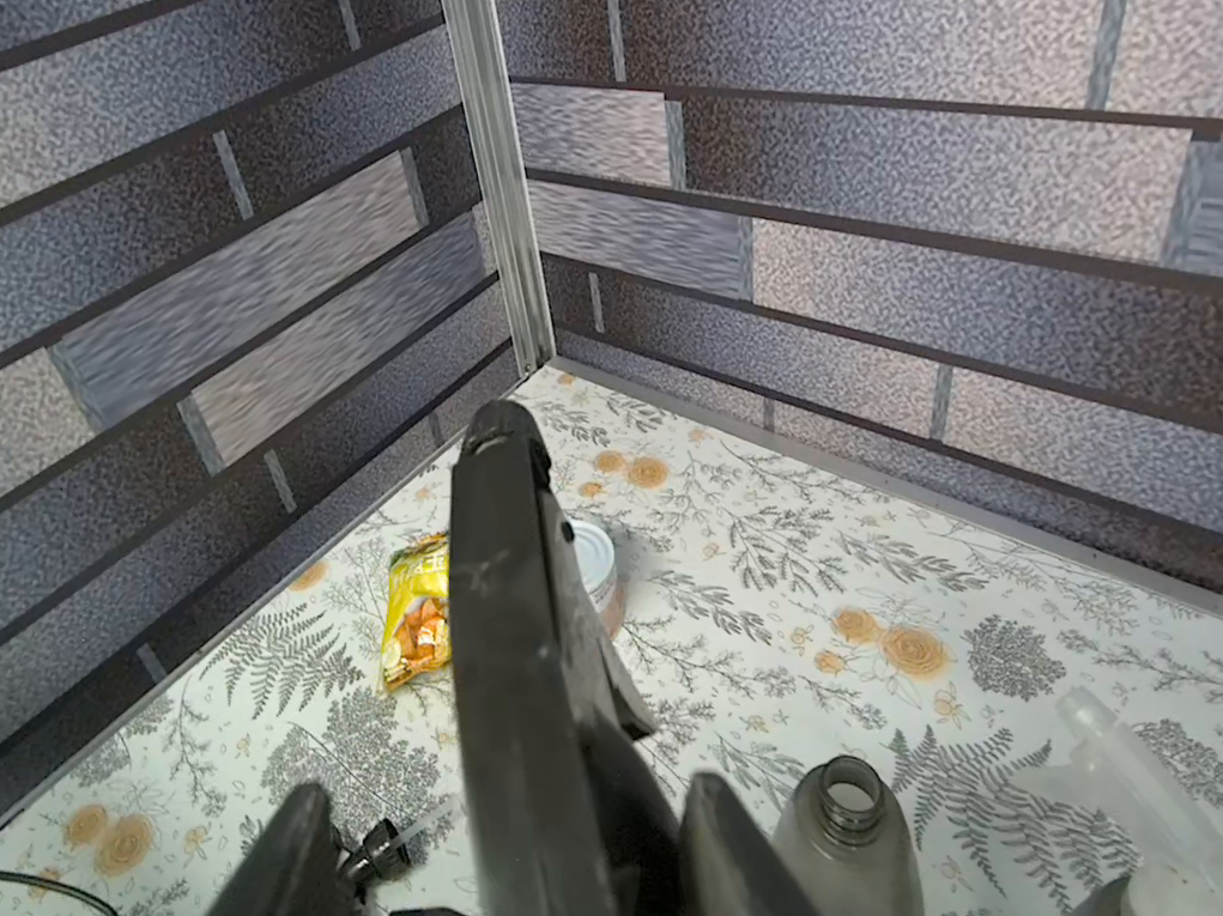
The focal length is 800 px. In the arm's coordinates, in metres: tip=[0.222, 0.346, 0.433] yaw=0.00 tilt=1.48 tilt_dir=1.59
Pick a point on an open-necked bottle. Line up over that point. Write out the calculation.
Open-necked bottle: at (849, 865)
Spot straight below the gripper: (503, 824)
Offset right in the picture ≈ 0.099 m
Offset up in the picture ≈ 0.140 m (measured parallel to the ground, though from here the point appears below the landing spot)
Picture right, in the arm's axes = (cos(yaw), sin(yaw)) = (cos(0.00), sin(0.00)) = (1.000, 0.000)
Picture up, in the arm's axes = (-sin(yaw), cos(yaw)) = (0.000, 1.000)
Move = offset right × picture right + offset up × picture up = 0.099 × (1.000, 0.000) + 0.140 × (0.000, 1.000) = (0.099, 0.140) m
Target = tip + move = (0.222, 0.346) + (0.099, 0.140) = (0.321, 0.486) m
Length of the move = √(0.099² + 0.140²) = 0.171 m
Lined up before the move (within 0.02 m)? 0.171 ≥ 0.02, so no
